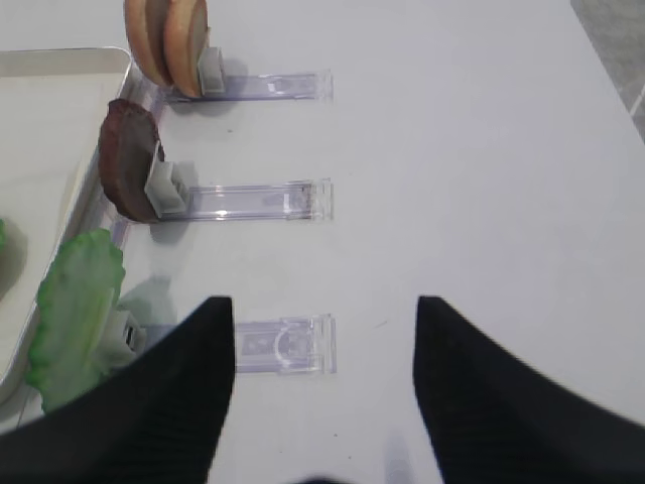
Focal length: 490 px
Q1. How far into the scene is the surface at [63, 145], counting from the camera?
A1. 40.1cm

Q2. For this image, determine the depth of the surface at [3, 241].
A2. 32.5cm

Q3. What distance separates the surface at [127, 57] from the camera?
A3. 44.3cm

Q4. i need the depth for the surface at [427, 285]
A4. 33.3cm

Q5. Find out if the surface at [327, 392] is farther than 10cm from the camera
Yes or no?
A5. Yes

